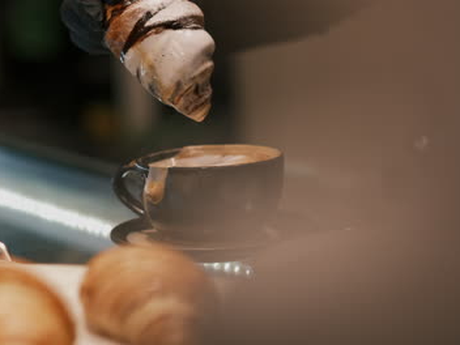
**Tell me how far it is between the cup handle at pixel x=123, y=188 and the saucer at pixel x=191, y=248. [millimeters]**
Looks like 95 mm.

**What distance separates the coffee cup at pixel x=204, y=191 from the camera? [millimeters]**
Looks like 826 mm.

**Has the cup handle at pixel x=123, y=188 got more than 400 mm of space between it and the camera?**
yes

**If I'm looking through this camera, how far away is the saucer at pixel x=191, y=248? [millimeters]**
824 mm from the camera.

